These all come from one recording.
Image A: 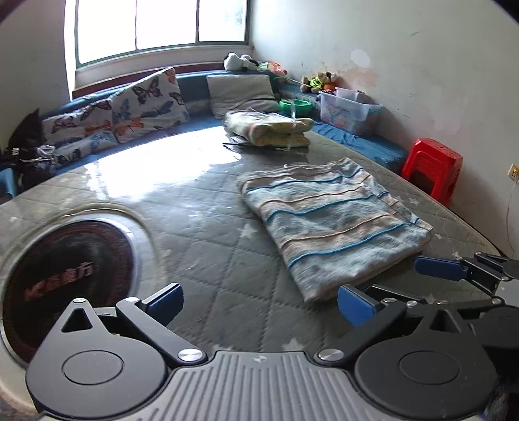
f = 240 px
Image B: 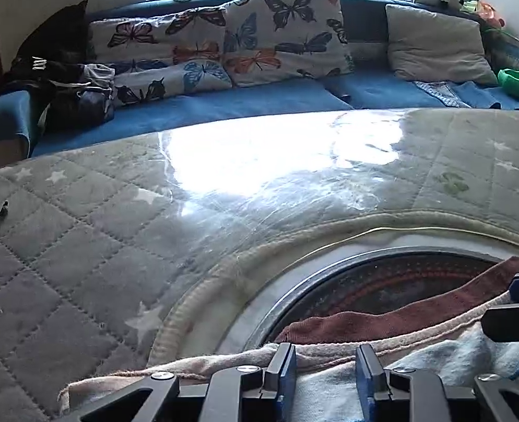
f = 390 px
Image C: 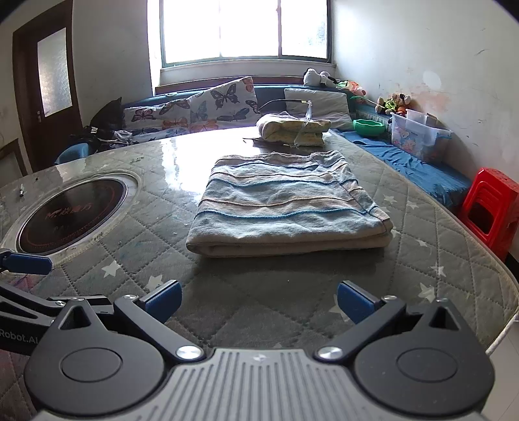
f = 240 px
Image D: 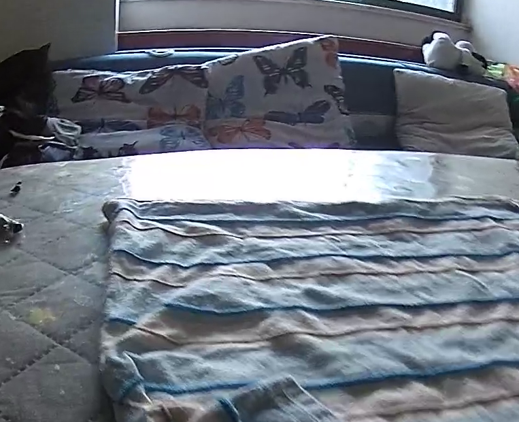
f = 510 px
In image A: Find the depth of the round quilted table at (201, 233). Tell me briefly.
Roughly 10.8 inches from the viewpoint.
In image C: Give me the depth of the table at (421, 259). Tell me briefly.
Roughly 8.4 inches from the viewpoint.
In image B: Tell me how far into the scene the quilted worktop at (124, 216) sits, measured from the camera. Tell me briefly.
The camera is 10.7 inches from the quilted worktop at (124, 216).
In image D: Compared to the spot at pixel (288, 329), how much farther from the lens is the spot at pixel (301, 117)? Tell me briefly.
The gap is 68.5 inches.
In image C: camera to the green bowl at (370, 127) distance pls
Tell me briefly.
Roughly 65.1 inches.
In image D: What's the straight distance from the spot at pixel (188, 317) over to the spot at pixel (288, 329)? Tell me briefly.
Looks like 2.1 inches.
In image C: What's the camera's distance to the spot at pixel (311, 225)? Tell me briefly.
That's 8.7 inches.
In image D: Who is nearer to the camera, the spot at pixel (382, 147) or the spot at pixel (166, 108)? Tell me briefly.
Pretty sure it's the spot at pixel (166, 108).
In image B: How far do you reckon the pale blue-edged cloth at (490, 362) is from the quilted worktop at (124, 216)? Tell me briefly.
Close to 9.8 inches.
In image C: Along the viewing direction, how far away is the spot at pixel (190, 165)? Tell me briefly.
16.8 inches or so.
